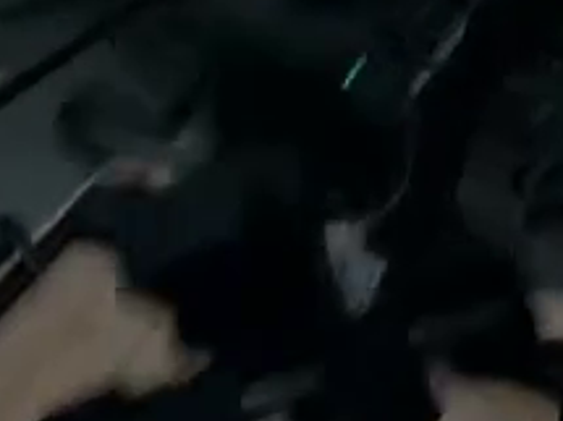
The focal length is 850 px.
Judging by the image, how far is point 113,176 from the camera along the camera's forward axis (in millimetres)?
1064

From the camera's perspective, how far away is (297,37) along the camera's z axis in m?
0.31

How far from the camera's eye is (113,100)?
3.09 metres

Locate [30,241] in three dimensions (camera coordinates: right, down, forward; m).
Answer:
(-0.262, 0.034, 0.905)

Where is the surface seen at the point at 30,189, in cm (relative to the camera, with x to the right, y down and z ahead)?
(-73.0, -5.8, 252.8)

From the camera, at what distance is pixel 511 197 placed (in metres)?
2.98

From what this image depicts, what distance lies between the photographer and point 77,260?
3.045 ft

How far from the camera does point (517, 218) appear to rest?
2882 mm

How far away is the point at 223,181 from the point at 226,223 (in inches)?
0.63

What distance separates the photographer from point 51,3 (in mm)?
3687

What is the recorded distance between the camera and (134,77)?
128.52 inches

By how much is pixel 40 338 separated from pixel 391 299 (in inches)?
23.33

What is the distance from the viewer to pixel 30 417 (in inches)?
29.05

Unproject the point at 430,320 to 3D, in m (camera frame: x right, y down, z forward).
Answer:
(0.055, 0.040, 0.307)
